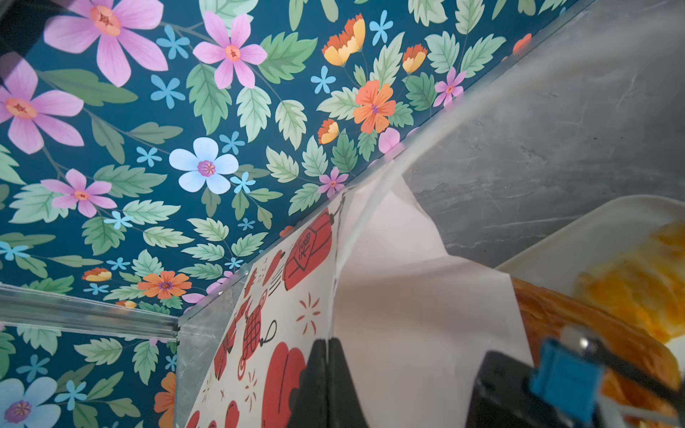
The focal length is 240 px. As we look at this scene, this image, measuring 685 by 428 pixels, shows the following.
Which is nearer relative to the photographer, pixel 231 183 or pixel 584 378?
pixel 584 378

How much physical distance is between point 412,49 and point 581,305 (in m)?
0.335

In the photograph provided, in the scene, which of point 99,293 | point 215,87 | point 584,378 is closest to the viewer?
point 584,378

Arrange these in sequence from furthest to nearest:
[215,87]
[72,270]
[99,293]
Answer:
[99,293] → [72,270] → [215,87]

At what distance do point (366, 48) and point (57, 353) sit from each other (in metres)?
0.648

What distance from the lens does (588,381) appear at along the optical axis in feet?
0.221

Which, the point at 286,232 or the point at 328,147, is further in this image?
the point at 286,232

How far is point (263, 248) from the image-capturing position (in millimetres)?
490

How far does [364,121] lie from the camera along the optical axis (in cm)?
38.6

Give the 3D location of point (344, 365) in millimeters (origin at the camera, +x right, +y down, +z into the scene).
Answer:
(5, 45, 77)

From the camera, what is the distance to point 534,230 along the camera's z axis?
0.867 ft

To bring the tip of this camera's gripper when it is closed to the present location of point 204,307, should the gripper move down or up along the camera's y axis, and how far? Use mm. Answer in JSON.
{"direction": "down", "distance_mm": 119}

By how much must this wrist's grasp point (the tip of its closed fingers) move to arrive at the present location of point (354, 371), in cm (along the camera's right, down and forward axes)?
(1.7, 4.2, 6.0)

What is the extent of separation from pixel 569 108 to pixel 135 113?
528mm

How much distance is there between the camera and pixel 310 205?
46.1 cm

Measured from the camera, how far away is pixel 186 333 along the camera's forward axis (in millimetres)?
482

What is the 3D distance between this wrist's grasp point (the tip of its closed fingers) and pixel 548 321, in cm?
19.8

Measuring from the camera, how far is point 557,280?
23.2 cm

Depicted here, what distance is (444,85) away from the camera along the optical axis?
391mm

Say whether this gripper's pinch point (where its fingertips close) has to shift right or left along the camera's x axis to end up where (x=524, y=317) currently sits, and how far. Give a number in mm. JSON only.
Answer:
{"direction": "right", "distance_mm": 163}

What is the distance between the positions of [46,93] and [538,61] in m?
0.609

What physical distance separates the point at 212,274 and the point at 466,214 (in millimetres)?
468

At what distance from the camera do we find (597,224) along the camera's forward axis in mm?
232

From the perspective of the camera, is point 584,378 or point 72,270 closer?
point 584,378

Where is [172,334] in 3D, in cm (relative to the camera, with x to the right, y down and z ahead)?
(-34.9, 24.3, 53.4)

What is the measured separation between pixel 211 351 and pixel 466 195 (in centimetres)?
47.7

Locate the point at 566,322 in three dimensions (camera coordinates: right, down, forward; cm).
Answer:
(18.0, 7.4, 18.0)
